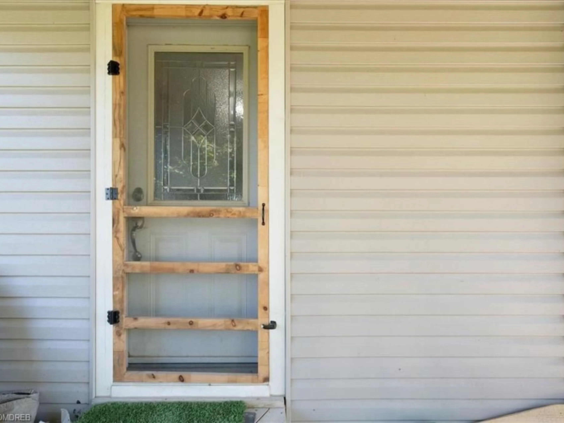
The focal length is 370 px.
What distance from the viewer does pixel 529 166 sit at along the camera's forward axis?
2013 mm

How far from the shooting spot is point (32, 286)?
194 centimetres

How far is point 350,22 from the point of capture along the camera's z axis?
6.47 feet

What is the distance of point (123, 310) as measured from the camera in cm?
197

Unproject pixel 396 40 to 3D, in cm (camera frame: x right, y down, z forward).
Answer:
(60, -91, 199)

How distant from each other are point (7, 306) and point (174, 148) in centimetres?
122

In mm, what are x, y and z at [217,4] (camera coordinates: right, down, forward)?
(-344, -1092, 1952)

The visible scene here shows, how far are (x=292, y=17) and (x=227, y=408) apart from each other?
2040mm

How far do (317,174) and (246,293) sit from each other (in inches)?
30.4

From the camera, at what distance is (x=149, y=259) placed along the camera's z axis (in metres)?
2.05

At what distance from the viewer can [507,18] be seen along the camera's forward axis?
2.01m

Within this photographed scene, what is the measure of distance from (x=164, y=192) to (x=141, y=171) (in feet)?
0.58

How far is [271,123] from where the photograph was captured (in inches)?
77.2

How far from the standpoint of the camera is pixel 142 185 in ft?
6.67

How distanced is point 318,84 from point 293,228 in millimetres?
771

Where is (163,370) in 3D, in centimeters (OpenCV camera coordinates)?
(-65, 88, 202)

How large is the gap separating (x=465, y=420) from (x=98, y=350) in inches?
78.5

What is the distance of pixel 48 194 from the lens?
193cm
